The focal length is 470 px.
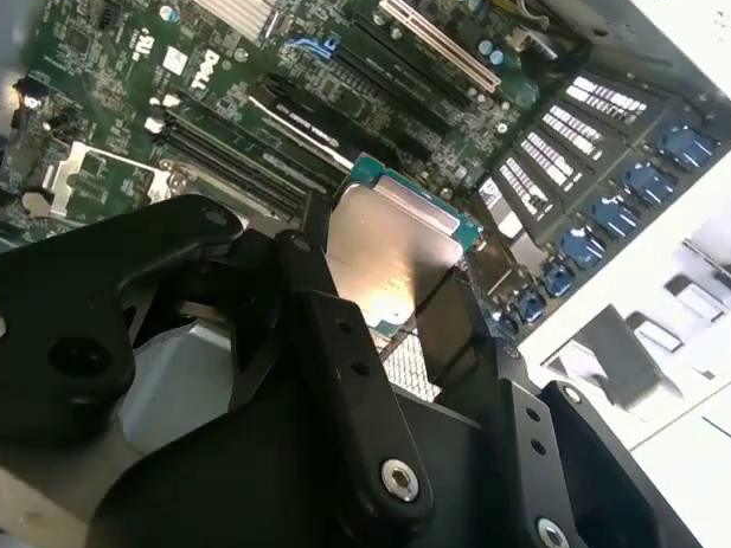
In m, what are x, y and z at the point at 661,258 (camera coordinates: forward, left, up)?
(0.193, -0.124, 0.006)

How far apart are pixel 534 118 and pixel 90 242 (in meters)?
0.294

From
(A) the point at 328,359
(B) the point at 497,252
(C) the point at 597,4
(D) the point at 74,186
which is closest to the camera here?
(A) the point at 328,359

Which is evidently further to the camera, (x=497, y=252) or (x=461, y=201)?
(x=461, y=201)

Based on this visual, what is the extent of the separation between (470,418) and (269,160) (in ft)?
0.873

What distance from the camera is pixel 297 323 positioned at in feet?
0.286

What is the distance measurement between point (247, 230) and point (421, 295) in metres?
0.063

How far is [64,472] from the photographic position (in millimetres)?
56

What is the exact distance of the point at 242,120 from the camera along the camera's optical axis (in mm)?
312

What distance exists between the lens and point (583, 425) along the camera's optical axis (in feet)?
0.335

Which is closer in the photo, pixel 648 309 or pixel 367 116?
pixel 367 116

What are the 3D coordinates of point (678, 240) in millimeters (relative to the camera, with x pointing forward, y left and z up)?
(188, -128, 14)

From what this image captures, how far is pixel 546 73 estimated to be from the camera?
0.784 feet

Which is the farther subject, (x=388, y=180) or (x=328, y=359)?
(x=388, y=180)

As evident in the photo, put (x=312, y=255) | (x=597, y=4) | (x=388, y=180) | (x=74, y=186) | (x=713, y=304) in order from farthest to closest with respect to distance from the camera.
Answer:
(x=713, y=304) → (x=74, y=186) → (x=597, y=4) → (x=388, y=180) → (x=312, y=255)

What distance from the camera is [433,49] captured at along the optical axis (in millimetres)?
284

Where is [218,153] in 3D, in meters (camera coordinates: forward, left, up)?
(0.322, 0.101, 0.083)

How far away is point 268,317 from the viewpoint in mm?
102

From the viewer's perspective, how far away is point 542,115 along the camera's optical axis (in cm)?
30.2

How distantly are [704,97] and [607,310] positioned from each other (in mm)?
198

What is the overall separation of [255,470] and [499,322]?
0.210 meters

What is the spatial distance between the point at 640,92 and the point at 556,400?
0.188 meters

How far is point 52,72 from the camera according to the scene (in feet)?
0.975
